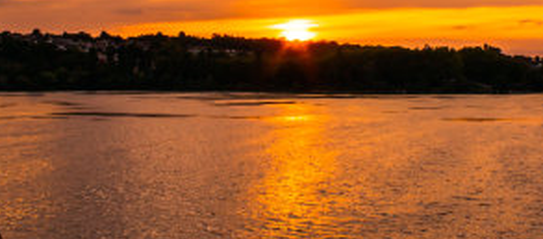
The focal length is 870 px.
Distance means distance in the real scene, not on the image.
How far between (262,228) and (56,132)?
51.7 meters

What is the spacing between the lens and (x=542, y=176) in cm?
4660

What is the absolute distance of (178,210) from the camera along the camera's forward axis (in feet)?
119

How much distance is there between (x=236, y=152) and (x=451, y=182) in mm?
21213

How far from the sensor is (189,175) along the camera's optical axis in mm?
48854

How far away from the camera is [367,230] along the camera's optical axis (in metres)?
31.3

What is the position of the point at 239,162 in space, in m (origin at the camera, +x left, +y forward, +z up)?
(2.00, 56.00, -2.71)

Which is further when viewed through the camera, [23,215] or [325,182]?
[325,182]

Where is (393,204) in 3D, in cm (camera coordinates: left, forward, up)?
(-521, 3725, -362)

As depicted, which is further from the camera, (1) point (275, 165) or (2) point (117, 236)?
(1) point (275, 165)

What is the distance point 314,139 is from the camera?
7378 centimetres

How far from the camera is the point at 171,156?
194 ft

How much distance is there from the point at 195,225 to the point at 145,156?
2699cm

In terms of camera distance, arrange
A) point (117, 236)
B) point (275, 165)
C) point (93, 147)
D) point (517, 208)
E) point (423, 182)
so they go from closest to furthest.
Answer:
point (117, 236)
point (517, 208)
point (423, 182)
point (275, 165)
point (93, 147)

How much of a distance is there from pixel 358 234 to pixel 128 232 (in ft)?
26.5

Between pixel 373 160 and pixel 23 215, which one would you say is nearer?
pixel 23 215

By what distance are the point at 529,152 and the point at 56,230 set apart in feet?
126

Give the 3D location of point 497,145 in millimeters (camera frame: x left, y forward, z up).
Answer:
(-17132, 65889, -1965)

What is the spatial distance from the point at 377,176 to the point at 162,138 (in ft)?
100

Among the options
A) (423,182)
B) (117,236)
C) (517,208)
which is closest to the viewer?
(117,236)

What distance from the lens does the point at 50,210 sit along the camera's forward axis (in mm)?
36448

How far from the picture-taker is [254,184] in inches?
1770

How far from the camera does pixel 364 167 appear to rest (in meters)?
52.3
